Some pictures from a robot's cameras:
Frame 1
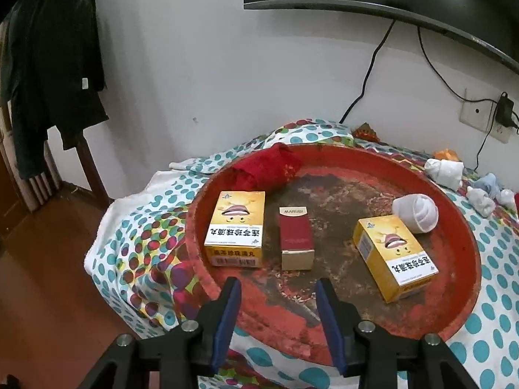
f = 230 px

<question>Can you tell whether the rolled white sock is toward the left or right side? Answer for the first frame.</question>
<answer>right</answer>
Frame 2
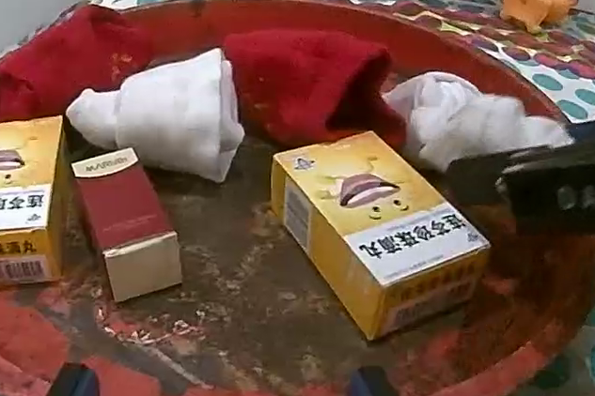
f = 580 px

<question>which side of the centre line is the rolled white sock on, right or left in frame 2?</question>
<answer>left</answer>
